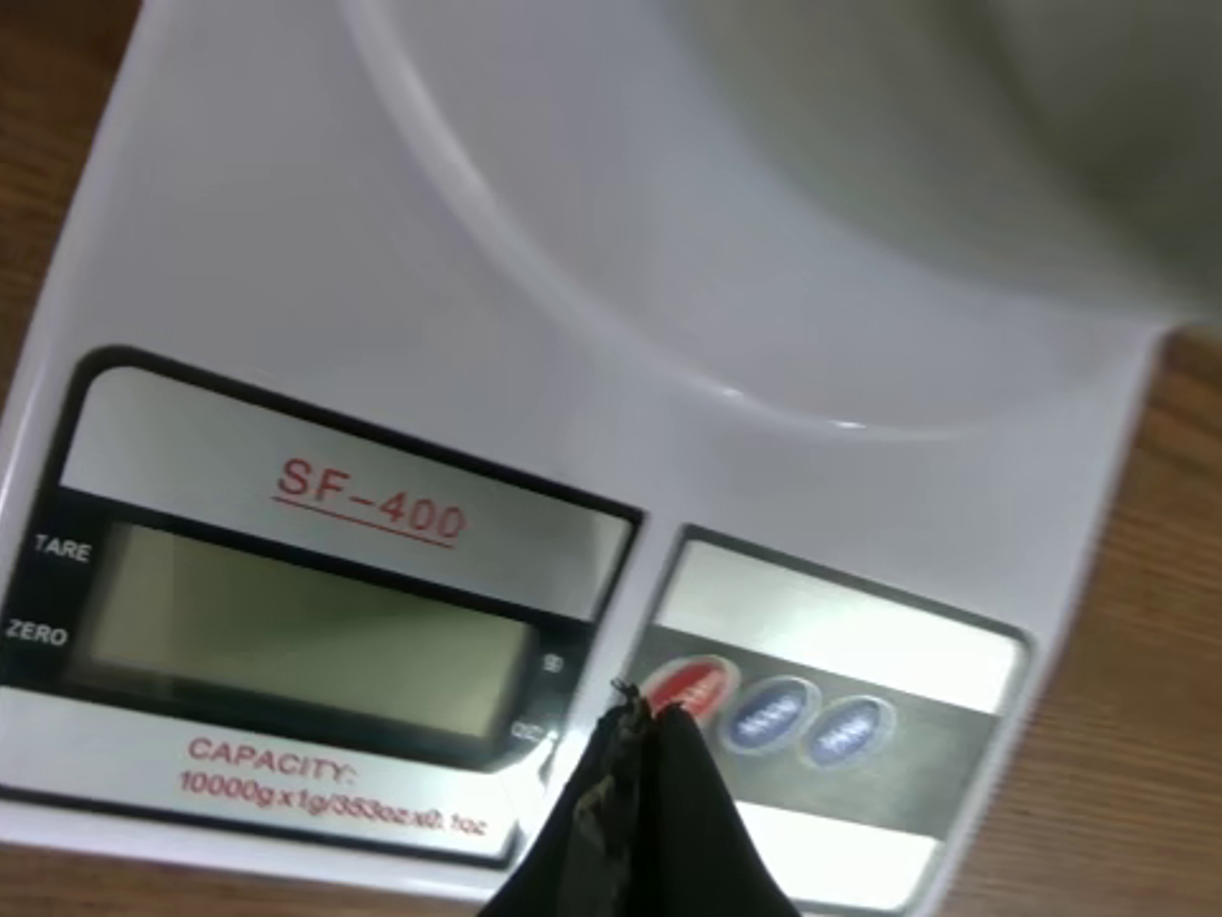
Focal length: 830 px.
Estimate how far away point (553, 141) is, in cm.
9.0
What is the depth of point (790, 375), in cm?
11.0
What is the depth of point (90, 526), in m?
0.094
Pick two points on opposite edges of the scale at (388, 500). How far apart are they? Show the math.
Real size ≈ 15.3 cm
Opposite edges: (20, 360), (1038, 687)
Size in the image = √((1038 − 20)² + (687 − 360)²) = 1069 px
